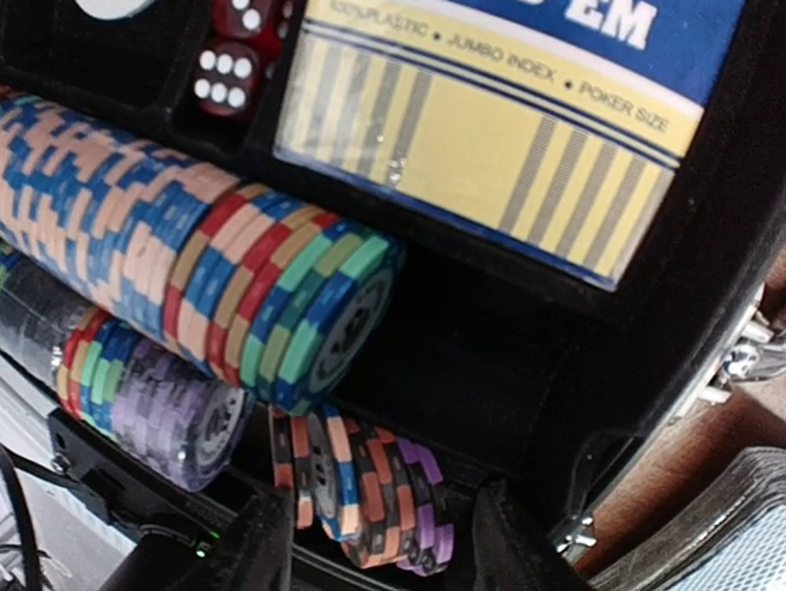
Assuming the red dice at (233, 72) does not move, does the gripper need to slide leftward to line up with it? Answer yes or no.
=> yes
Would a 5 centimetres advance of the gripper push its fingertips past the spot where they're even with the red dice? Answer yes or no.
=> yes
